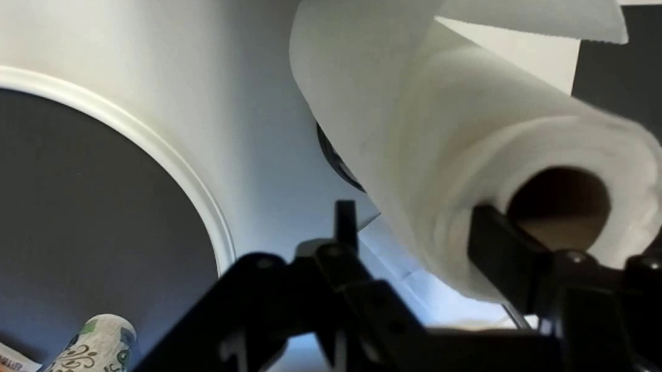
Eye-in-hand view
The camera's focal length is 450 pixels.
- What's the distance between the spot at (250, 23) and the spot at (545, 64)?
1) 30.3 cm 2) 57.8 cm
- 1)
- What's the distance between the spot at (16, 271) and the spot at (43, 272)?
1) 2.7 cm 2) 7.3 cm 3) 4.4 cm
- 1)
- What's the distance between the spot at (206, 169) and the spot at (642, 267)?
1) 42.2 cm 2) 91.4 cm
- 1)
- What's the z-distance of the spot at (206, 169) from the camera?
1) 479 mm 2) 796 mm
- 1)
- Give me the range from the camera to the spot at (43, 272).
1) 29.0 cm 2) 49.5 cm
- 2)
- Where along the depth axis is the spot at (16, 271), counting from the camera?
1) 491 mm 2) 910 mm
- 1)
